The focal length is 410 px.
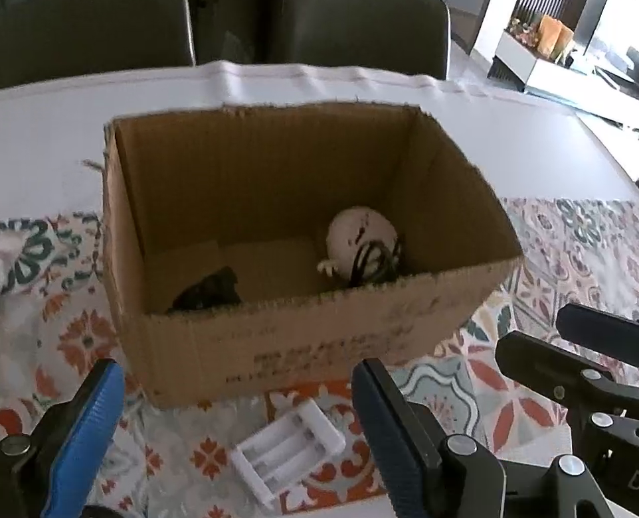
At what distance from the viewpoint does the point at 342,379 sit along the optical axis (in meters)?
0.320

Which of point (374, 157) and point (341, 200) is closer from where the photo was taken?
point (374, 157)

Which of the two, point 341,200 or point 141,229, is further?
point 341,200

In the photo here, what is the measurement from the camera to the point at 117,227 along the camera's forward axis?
0.198m

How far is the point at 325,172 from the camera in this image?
0.324 meters

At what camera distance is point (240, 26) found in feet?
4.815

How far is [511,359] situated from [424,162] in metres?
0.200

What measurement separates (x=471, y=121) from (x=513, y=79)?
90.43 inches

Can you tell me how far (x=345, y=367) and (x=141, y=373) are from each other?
147 millimetres

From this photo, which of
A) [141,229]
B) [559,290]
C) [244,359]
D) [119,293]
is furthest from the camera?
[559,290]

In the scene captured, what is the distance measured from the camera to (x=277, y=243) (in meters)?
0.375

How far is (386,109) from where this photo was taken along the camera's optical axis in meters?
0.290

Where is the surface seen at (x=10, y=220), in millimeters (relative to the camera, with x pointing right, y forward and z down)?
(-316, 332, -42)

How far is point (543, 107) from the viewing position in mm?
739

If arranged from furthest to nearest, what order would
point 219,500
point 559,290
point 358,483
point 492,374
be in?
1. point 559,290
2. point 492,374
3. point 358,483
4. point 219,500

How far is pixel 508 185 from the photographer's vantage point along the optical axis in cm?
53.0

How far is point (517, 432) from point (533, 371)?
0.246 m

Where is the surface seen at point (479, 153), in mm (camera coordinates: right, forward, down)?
(242, 558, -152)

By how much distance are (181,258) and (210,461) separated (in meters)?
0.174

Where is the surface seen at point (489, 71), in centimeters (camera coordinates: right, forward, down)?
(130.0, 257.7, -133.3)

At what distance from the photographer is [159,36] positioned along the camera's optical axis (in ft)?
1.755

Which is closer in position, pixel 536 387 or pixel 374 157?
pixel 536 387

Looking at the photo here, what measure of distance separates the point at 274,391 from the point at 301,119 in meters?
0.202
